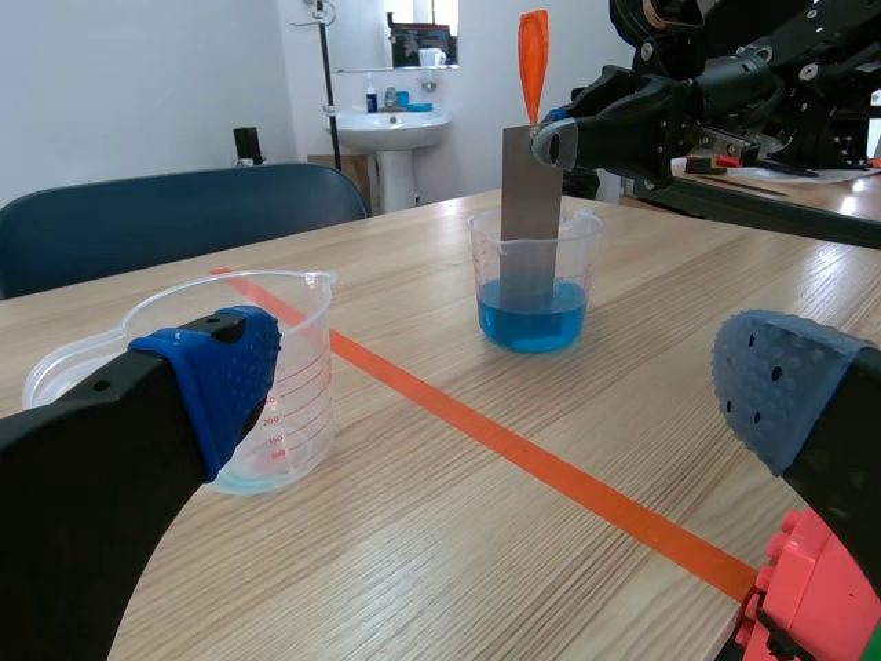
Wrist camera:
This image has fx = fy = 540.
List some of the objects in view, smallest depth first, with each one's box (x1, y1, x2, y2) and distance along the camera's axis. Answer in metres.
orange tape strip: [230, 281, 756, 600]; 0.213 m
blue liquid: [478, 280, 586, 353]; 0.370 m
dark blue chair: [0, 164, 369, 297]; 0.577 m
white pedestal sink: [337, 109, 452, 212]; 2.350 m
soap bottle: [366, 72, 379, 113]; 2.543 m
wall mirror: [328, 0, 460, 72]; 2.580 m
white mug: [418, 48, 447, 67]; 2.624 m

